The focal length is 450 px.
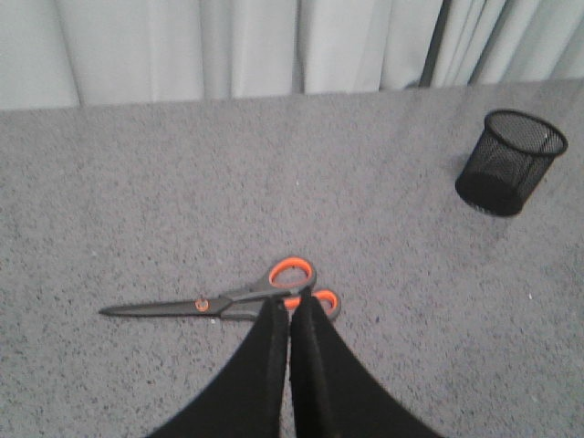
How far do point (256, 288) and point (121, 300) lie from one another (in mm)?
113

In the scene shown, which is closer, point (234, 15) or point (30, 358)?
point (30, 358)

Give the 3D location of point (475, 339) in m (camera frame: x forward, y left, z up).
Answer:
(0.404, -0.163, -0.124)

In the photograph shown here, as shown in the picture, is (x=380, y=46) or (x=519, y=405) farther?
(x=380, y=46)

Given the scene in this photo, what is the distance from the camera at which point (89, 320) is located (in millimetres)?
360

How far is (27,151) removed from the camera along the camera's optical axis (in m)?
0.491

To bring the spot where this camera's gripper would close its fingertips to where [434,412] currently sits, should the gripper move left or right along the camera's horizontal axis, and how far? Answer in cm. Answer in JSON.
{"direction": "right", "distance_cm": 11.0}

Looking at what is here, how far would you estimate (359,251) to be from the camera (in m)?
0.462

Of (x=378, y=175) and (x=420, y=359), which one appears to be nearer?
(x=420, y=359)

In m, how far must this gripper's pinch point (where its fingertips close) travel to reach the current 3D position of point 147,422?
0.251

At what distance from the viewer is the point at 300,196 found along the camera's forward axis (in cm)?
50.9

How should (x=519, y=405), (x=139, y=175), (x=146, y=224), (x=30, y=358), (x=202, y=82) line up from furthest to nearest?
1. (x=202, y=82)
2. (x=139, y=175)
3. (x=146, y=224)
4. (x=519, y=405)
5. (x=30, y=358)

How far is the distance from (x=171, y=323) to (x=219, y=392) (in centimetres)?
31.9

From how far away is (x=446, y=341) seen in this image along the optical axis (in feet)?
1.306

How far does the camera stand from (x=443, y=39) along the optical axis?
2.396 ft

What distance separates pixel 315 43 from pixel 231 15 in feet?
0.423

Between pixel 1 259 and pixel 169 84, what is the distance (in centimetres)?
29.4

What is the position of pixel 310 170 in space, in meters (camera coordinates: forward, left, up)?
(0.546, -0.022, 0.037)

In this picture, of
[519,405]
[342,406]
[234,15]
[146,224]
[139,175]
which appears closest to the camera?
[342,406]

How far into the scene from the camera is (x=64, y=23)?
0.515 m

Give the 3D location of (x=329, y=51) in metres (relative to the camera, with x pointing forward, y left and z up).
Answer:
(0.641, -0.053, 0.212)

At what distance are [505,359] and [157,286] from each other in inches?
12.17

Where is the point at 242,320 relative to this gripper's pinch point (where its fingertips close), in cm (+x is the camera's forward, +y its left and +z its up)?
(26.5, 4.2, -6.8)

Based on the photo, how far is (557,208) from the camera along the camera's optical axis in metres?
0.565

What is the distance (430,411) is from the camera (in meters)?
0.350

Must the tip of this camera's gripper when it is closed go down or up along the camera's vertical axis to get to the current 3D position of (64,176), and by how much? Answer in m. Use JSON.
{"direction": "up", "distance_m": 0.058}

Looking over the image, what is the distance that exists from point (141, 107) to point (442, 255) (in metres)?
0.411
